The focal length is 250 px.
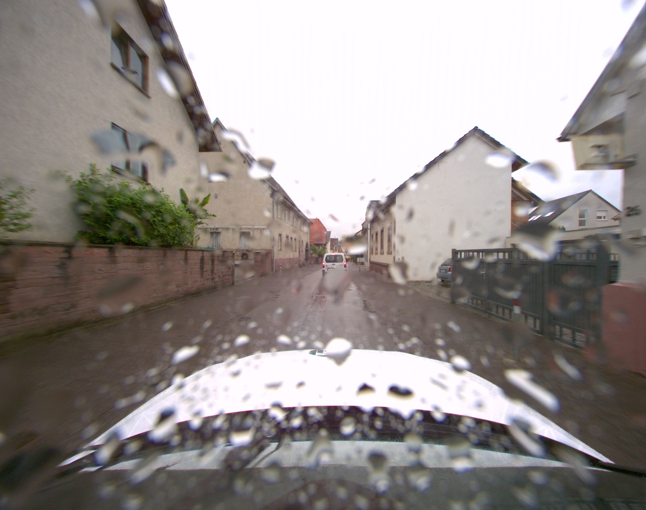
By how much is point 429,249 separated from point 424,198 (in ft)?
10.1

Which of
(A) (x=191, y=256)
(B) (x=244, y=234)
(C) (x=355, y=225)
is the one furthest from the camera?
(C) (x=355, y=225)

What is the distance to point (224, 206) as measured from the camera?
21.8 metres

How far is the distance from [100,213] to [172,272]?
86.1 inches

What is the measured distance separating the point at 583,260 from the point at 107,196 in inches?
374

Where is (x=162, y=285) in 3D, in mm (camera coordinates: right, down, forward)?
(-4385, 834, 6834)

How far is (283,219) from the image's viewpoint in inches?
985

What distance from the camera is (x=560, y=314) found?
4.08 m

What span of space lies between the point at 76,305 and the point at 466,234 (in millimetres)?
16703

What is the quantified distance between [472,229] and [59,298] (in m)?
17.2

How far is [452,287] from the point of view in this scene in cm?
793

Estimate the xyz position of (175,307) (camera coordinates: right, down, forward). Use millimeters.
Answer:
(-3933, 1378, 6664)

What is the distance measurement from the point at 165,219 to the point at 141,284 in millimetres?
1838

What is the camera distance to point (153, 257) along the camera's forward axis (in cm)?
650

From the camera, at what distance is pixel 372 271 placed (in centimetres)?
2384

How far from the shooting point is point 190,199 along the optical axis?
10496 mm

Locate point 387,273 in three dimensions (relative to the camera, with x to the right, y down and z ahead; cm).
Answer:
(456, 128, 1737)

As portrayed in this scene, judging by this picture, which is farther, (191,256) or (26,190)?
(191,256)

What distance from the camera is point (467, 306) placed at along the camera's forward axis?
7.41 m

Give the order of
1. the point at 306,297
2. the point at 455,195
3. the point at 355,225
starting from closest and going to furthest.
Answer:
the point at 306,297
the point at 455,195
the point at 355,225

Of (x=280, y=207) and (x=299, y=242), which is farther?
(x=299, y=242)

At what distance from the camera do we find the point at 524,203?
643 inches

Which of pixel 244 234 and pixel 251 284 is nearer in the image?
pixel 251 284
